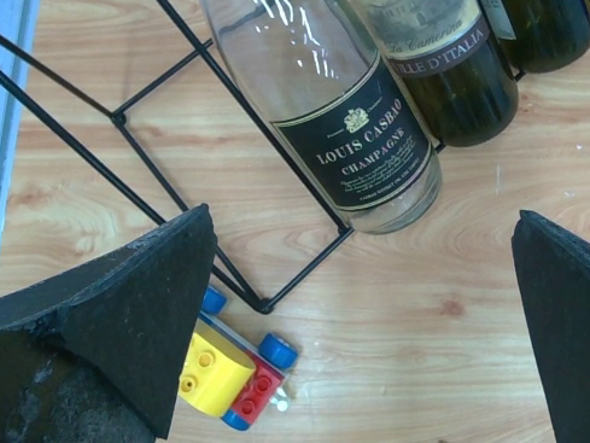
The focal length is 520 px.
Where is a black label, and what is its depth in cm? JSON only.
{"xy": [360, 141], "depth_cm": 30.1}
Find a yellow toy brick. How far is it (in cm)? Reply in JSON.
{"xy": [217, 371], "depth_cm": 29.5}
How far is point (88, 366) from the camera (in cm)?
8.1
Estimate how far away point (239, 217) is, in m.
0.402
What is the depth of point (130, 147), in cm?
41.9
